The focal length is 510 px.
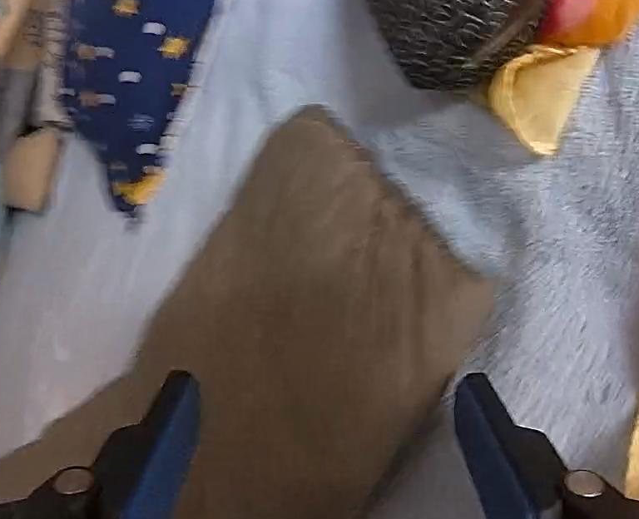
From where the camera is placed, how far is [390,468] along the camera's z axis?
159 millimetres

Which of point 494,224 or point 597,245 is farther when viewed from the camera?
point 494,224

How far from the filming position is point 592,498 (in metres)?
0.068

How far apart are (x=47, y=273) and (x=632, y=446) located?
496 millimetres

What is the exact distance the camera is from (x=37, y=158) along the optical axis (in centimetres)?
50.1

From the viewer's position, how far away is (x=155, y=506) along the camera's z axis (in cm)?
8.1

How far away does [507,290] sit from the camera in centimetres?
15.1

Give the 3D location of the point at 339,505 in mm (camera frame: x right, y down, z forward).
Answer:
(7, 84, 162)

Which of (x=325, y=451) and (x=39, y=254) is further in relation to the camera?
(x=39, y=254)

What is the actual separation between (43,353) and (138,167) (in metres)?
0.205

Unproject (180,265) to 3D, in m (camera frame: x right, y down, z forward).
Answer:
(-0.081, 0.004, 0.292)

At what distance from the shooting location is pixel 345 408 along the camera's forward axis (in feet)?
0.539

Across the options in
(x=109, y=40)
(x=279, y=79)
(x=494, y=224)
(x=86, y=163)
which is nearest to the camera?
(x=494, y=224)

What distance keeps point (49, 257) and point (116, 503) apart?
0.467 m

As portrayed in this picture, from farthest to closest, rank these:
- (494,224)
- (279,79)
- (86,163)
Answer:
(86,163), (279,79), (494,224)

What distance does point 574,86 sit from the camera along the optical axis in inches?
5.50

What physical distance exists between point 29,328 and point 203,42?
0.343m

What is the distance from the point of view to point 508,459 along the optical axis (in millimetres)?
83

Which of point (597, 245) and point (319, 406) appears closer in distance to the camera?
point (597, 245)

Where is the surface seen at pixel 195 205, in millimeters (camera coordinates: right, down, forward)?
(-74, -32, 299)

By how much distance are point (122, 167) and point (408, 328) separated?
26.4cm

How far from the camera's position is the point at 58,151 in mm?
503

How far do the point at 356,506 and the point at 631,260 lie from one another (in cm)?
11.7
